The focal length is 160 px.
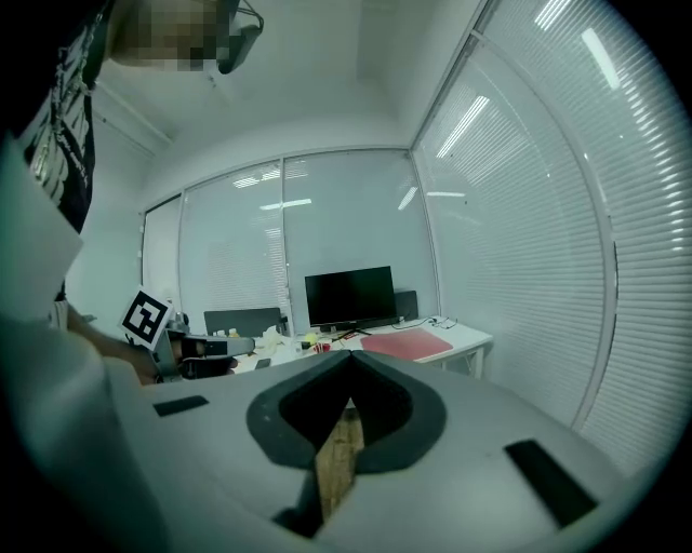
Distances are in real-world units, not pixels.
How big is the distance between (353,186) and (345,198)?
0.138 m

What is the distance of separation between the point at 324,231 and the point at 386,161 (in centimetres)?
91.8

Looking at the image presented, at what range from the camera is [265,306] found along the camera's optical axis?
1289mm

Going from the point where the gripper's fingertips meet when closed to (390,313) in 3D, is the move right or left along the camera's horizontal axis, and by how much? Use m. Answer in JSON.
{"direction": "right", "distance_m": 0.306}

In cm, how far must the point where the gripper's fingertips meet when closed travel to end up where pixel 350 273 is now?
103.7

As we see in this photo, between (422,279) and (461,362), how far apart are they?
73.1 cm

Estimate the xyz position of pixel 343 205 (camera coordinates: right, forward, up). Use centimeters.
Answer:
(-4.4, 133.7, 58.5)

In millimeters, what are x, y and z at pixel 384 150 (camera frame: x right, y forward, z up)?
(354, 1370, 1219)

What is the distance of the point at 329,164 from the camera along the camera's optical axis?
1.352m

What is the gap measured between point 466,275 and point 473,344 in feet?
1.510

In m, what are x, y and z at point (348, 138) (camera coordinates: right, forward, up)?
(0.002, 1.360, 1.353)

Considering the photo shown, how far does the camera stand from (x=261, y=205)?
132.4 cm

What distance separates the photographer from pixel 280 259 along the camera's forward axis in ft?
4.283

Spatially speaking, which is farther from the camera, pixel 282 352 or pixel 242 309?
pixel 242 309

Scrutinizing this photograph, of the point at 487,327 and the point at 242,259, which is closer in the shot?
the point at 487,327

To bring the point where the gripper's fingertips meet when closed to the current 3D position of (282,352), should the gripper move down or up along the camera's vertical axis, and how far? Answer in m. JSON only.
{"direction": "down", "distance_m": 0.443}

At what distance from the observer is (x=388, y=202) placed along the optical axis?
4.415ft

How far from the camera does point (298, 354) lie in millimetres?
865

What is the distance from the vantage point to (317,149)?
1.333 m

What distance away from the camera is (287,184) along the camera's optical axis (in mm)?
1338

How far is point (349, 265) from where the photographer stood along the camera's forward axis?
131.8cm

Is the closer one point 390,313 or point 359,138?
point 390,313

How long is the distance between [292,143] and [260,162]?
0.380 m

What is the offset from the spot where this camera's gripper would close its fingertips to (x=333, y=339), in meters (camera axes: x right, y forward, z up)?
(-0.097, 0.986, -0.406)

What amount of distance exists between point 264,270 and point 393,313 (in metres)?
1.091
